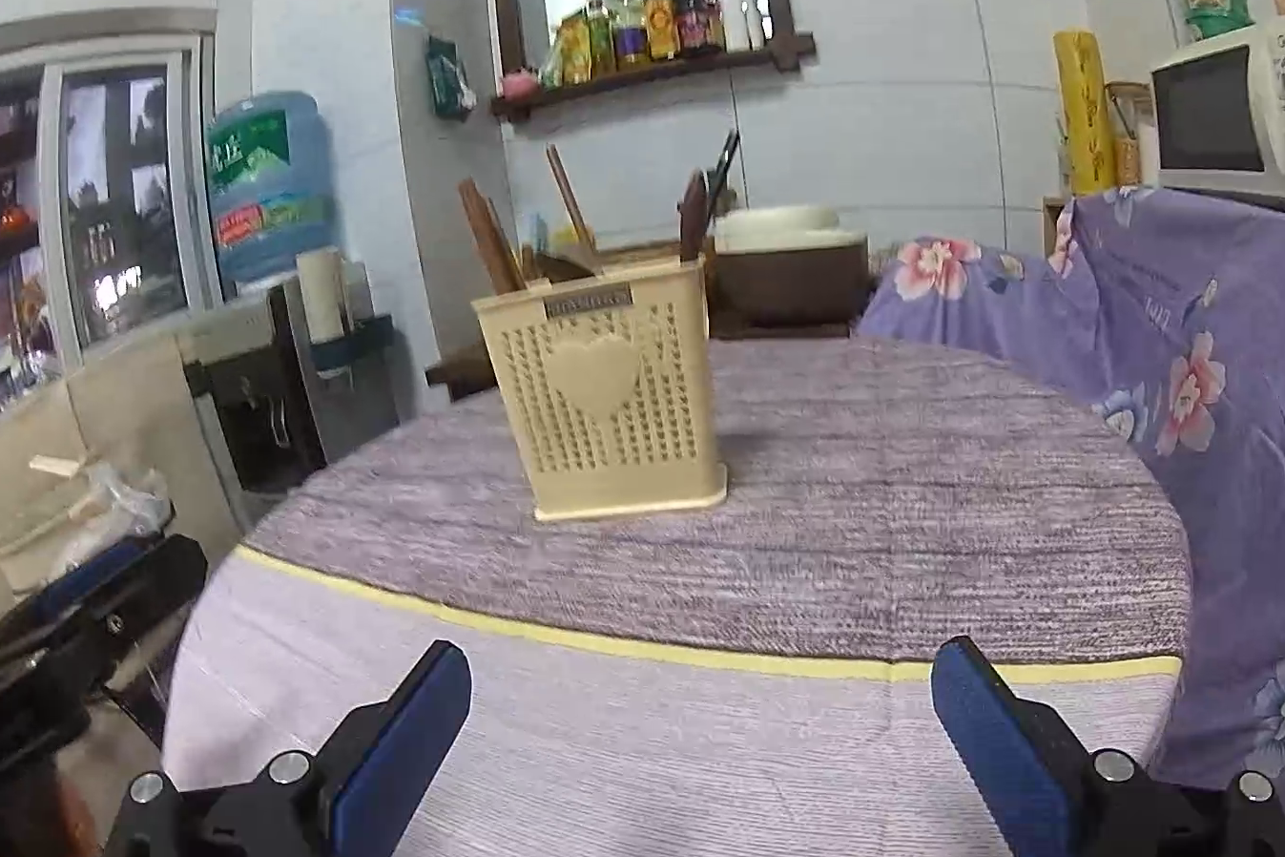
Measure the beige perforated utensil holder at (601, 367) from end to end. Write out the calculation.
True span: about 13.1 cm
Endpoints: (507, 413), (711, 379)
Span in pixels = sqrt((711 - 507)^2 + (413 - 379)^2) = 207 px
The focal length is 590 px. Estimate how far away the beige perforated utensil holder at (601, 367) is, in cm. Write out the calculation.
Depth = focal length * true span / span in pixels = 590 * 13.1 / 207 = 37.3 cm
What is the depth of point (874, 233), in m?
1.197
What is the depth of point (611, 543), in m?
0.356
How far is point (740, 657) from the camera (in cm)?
25.0
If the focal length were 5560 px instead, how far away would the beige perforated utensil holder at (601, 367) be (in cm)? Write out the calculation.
Depth = focal length * true span / span in pixels = 5560 * 13.1 / 207 = 351.9 cm
